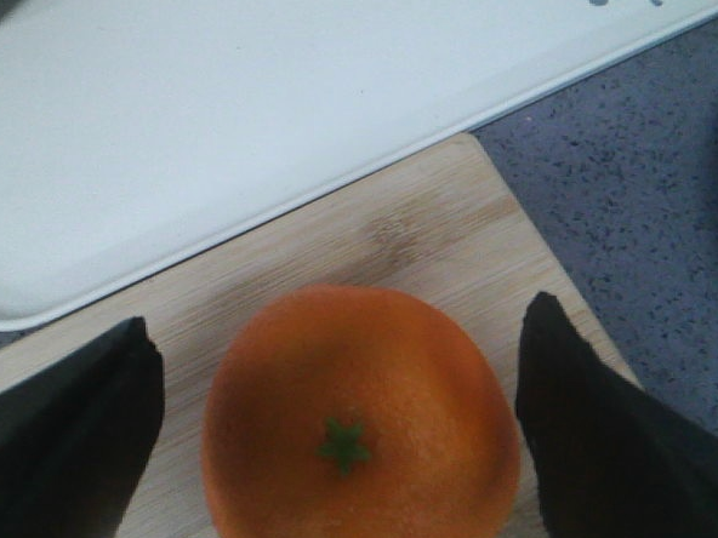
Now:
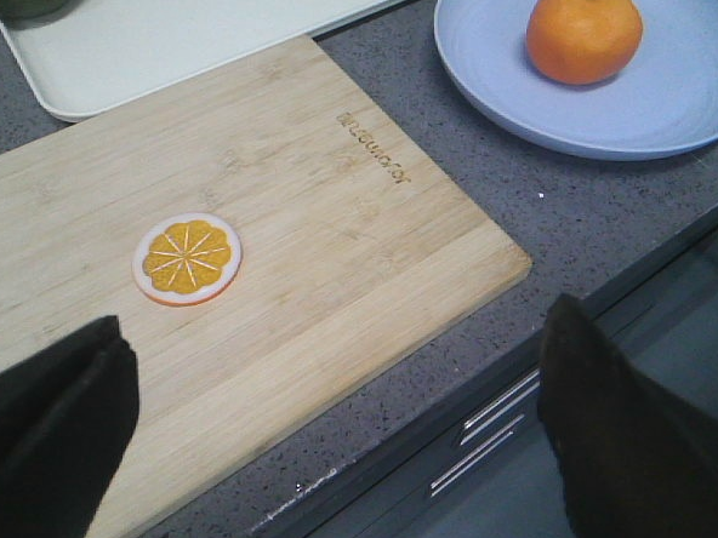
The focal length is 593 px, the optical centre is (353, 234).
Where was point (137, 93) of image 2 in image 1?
[125, 241]
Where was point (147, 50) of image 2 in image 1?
[149, 122]
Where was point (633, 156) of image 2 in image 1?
out of view
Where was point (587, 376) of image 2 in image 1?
on the gripper
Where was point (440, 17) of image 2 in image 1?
out of view
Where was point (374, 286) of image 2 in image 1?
out of view
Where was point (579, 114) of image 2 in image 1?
out of view
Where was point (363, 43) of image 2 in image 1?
[576, 136]
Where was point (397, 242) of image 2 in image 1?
out of view
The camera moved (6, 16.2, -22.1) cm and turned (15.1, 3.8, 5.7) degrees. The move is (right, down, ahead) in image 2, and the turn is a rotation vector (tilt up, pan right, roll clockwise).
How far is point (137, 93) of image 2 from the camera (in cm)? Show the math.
In image 1: (125, 241)
Lens distortion: small
Corrected for the turn = (125, 241) rotated by (-15.1, -3.8, -5.7) degrees = (77, 431)
Disparity in y = 431 - 93 = 338 px
Pixels from centre = 431 - 234 = 197 px
Depth = (focal length * move down - pixels from centre * move ahead) / disparity = (593 * 16.2 - 197 * (-22.1)) / 338 = (9606.6 - (-4353.7)) / 338 = 13960.3 / 338 = 41.3 cm
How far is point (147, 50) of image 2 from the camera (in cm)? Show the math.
In image 1: (149, 122)
Lens distortion: small
Corrected for the turn = (149, 122) rotated by (-15.1, -3.8, -5.7) degrees = (104, 302)
Disparity in y = 302 - 50 = 252 px
Pixels from centre = 302 - 234 = 68 px
Depth = (focal length * move down - pixels from centre * move ahead) / disparity = (593 * 16.2 - 68 * (-22.1)) / 252 = (9606.6 - (-1502.8)) / 252 = 11109.4 / 252 = 44.1 cm
